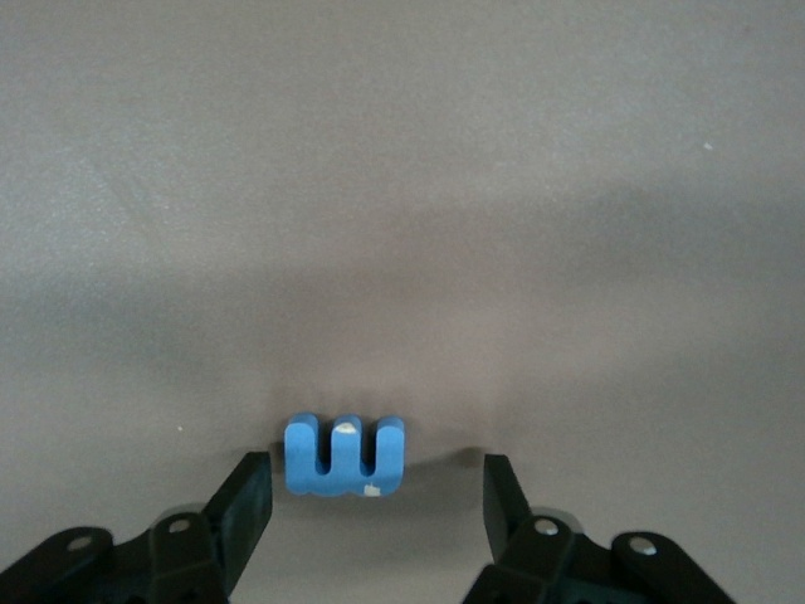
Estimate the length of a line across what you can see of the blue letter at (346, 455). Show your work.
True size ~ 3.6 cm
Endpoints: (283, 453), (403, 457)
Size in pixels = sqrt((403 - 283)**2 + (457 - 453)**2) = 120 px
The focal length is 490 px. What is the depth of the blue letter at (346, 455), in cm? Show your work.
Depth = focal length * true size / size in pixels = 490 * 3.6 / 120 = 14.7 cm
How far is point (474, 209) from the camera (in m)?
0.140
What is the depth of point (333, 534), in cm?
15.9
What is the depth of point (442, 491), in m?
0.157
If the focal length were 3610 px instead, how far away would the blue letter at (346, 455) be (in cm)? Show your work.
Depth = focal length * true size / size in pixels = 3610 * 3.6 / 120 = 108.3 cm
